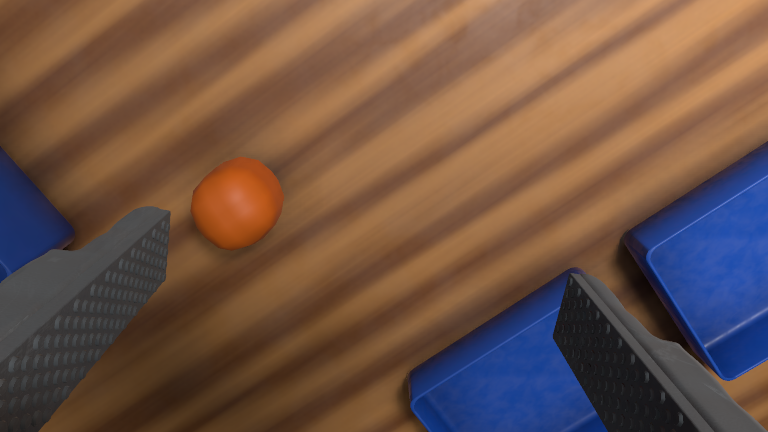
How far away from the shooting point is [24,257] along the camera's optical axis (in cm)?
44.6

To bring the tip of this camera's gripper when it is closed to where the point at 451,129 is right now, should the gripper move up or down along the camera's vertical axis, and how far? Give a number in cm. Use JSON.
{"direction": "up", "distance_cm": 8.8}

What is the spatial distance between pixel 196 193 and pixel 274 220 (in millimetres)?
57

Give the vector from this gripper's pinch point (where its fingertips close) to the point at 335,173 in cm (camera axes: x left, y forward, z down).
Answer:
(3.4, 30.7, -5.4)

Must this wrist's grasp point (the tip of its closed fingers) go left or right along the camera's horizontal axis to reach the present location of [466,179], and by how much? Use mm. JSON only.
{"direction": "right", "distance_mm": 72}

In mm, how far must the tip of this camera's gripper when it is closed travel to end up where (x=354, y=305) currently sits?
344

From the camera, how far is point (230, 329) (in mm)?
550

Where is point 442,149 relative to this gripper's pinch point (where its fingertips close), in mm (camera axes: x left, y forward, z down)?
(-52, 303, -73)

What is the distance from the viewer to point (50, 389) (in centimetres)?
13.0

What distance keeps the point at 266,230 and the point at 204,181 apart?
2.16 inches

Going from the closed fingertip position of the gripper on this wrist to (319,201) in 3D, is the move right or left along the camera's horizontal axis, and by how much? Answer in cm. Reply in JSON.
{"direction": "left", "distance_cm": 4.8}

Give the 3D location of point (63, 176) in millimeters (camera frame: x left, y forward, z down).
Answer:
(257, 510, -32)

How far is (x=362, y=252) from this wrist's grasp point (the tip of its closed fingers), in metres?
0.326

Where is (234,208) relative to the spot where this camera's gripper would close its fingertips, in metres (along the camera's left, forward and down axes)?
(0.097, 0.226, -0.025)

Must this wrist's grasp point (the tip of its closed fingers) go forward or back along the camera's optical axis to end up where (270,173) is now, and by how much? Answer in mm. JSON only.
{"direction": "forward", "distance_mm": 272}

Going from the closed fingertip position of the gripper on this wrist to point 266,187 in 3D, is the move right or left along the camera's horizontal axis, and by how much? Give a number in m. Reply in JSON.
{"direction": "left", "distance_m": 0.078}

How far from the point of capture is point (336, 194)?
0.519m

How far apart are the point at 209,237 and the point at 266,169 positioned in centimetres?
6.9

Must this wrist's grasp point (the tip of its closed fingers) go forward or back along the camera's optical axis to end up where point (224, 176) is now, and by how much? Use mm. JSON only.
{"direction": "forward", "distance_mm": 232}

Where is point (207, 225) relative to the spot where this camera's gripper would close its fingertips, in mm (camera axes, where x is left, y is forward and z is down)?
(117, 231, -13)
